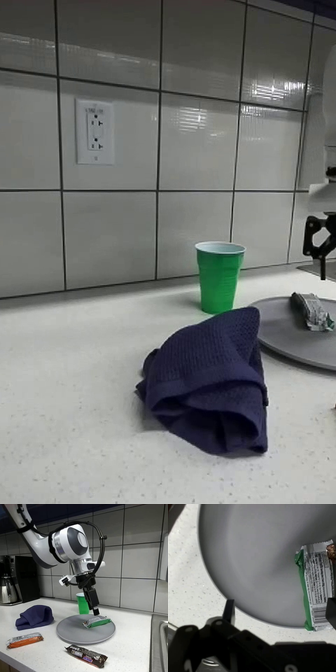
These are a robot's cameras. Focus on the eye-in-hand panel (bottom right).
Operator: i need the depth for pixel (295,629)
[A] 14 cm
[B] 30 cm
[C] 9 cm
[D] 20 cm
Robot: [B] 30 cm
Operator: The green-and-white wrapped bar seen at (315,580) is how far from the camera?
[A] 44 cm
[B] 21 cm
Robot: [B] 21 cm
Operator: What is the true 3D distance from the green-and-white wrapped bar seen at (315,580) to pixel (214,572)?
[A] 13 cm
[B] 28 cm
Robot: [A] 13 cm
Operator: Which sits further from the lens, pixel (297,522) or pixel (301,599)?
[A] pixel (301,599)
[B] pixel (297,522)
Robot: [A] pixel (301,599)
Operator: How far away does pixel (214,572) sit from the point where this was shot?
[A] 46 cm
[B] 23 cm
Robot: [B] 23 cm
